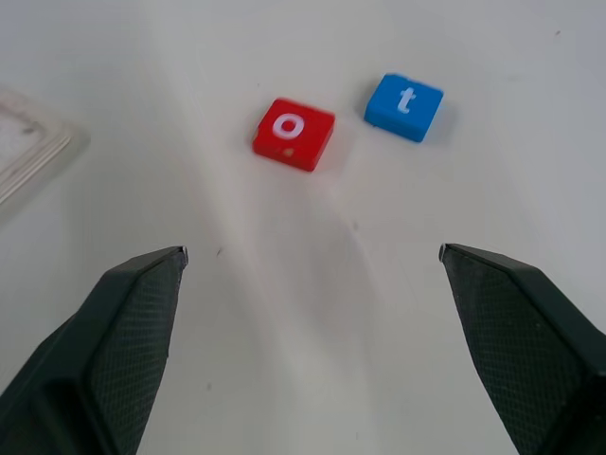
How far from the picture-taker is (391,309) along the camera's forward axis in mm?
145

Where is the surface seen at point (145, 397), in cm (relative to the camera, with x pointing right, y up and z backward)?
(-3.1, -3.4, -7.5)

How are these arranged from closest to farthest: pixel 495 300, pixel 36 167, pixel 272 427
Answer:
pixel 495 300 < pixel 272 427 < pixel 36 167

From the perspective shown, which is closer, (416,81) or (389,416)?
(389,416)

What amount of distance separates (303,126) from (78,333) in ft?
0.453

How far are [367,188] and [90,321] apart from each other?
0.132 meters

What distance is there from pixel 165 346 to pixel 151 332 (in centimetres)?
1.2

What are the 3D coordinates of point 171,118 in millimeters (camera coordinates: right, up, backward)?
(-64, 55, -188)

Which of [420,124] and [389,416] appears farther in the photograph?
[420,124]

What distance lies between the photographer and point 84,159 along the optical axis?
176 millimetres

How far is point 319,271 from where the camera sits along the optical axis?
153mm

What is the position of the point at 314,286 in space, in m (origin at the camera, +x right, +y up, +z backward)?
(0.007, -0.024, -0.150)

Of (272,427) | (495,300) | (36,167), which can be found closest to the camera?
(495,300)

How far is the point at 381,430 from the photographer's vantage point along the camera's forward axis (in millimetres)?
125

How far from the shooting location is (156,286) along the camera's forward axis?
82 mm

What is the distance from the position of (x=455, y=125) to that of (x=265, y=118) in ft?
0.308

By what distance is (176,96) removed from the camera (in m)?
0.195

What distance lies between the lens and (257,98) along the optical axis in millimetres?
194

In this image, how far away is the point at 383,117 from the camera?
17.9cm

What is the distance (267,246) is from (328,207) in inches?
1.28

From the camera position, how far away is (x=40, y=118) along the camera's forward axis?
18.6cm

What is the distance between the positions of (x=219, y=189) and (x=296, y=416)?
0.099 metres
